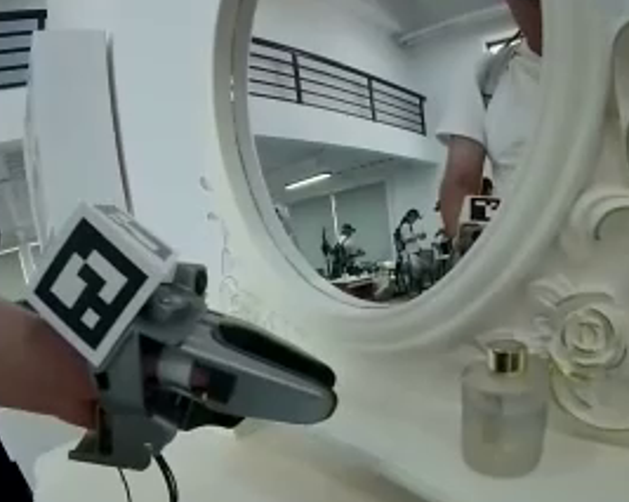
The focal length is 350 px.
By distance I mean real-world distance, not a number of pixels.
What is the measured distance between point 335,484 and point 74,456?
0.289 m

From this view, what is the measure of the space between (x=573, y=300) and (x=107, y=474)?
0.649m

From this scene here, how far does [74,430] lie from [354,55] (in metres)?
5.122

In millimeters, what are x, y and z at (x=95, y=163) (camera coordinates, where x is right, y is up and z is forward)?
(-707, 321, 1141)

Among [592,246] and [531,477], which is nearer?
[531,477]

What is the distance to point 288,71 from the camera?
459.9cm

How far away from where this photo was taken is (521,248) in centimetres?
26.8

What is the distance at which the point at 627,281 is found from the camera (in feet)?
0.710

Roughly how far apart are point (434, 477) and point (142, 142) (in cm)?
114.0

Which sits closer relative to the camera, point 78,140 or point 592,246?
point 592,246

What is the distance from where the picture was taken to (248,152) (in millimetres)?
619

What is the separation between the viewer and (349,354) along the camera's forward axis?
0.408 m

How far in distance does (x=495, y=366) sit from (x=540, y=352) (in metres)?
0.062

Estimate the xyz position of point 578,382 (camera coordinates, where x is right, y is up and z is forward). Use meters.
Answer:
(0.217, -0.093, 0.234)

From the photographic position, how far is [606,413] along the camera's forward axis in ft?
0.709

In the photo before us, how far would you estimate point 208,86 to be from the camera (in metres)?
0.602

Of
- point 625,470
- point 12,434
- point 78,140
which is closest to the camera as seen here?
point 625,470

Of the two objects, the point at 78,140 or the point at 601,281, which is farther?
the point at 78,140

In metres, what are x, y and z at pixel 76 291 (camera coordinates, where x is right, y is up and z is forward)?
(-0.128, -0.014, 0.178)

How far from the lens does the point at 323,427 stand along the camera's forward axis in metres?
0.340

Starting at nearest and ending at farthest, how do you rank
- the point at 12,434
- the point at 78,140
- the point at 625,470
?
the point at 625,470 < the point at 12,434 < the point at 78,140

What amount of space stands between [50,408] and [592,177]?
41.7 cm

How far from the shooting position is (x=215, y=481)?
0.393 metres
